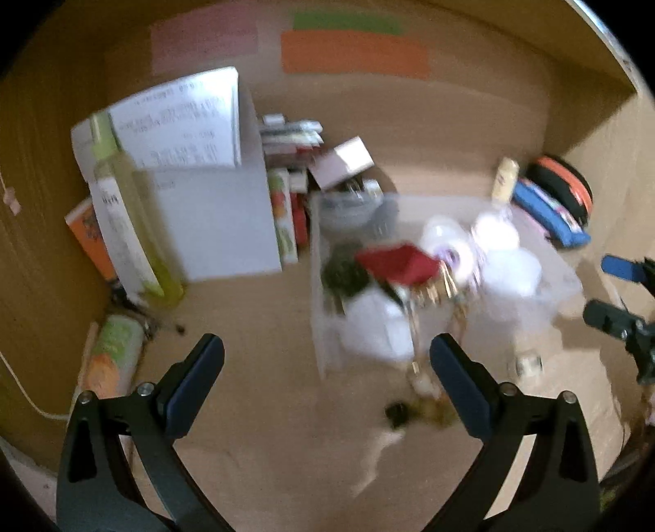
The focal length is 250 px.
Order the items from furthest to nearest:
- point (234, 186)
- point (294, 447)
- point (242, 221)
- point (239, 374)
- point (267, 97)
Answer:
point (267, 97) > point (242, 221) > point (234, 186) > point (239, 374) > point (294, 447)

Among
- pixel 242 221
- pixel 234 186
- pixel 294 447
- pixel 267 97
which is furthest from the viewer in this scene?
pixel 267 97

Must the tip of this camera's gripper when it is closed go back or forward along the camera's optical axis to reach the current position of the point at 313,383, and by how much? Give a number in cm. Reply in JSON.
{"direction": "forward", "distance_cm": 5.4}

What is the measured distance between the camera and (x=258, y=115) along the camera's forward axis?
0.282 m

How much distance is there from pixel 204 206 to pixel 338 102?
0.220m

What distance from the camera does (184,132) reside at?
142 millimetres

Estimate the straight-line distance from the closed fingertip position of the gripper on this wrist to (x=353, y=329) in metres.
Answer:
0.020

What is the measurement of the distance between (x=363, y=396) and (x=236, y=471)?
0.375 feet

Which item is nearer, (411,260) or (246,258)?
(411,260)

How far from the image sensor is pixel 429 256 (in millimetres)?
180

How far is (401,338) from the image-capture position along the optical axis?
0.161 metres

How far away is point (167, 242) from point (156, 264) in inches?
1.25

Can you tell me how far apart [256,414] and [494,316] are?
0.238 meters

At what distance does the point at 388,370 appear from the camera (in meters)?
0.190

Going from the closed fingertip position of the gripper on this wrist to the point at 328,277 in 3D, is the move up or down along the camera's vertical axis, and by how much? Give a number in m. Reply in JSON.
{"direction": "up", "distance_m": 0.024}

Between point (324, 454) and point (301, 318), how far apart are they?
12.7cm

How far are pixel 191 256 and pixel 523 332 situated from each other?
0.374m

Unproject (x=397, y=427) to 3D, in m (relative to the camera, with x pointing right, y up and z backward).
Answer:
(0.051, -0.119, -0.152)

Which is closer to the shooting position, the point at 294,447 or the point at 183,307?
the point at 294,447

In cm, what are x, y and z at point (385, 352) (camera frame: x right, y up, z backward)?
(4.3, -6.5, -17.6)

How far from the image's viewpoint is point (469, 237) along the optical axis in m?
0.213

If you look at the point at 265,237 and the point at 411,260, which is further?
the point at 265,237

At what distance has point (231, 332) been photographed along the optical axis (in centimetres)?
22.1

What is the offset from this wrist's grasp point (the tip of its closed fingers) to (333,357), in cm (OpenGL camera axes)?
(0.4, -3.2, -4.1)

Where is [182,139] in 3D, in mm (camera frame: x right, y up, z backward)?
(-107, 92, -146)

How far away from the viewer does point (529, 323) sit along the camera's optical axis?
19.3 centimetres

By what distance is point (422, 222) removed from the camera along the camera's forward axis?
285mm
